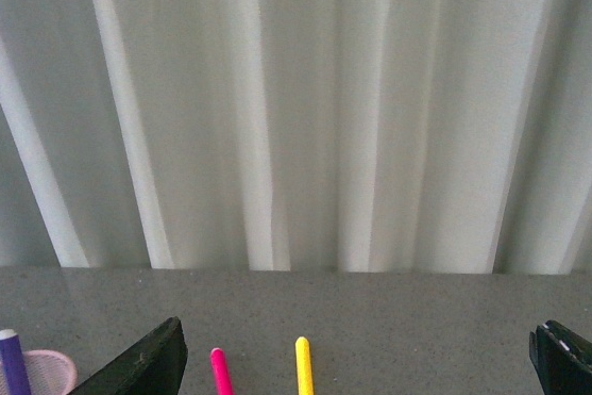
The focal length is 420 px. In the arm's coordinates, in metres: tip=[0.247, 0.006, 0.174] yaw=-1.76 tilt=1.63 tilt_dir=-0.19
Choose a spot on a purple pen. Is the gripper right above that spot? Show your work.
Purple pen: pixel (15, 377)
Where the gripper would land: below the image
Error right in the image ≈ -0.252 m
Error up in the image ≈ 0.168 m
Image right, in the arm's axes = (cos(yaw), sin(yaw)) = (cos(-1.76), sin(-1.76)) = (-0.188, -0.982)
Image up, in the arm's axes = (-sin(yaw), cos(yaw)) = (0.982, -0.188)
Move = error right × image right + error up × image up = -0.252 × (-0.188, -0.982) + 0.168 × (0.982, -0.188) = (0.212, 0.216) m
New position = tip + move = (0.247, 0.006) + (0.212, 0.216) = (0.459, 0.222) m
Length of the move = √(0.212² + 0.216²) = 0.303 m
Lined up (within 0.02 m)? 0.303 ≥ 0.02, so no
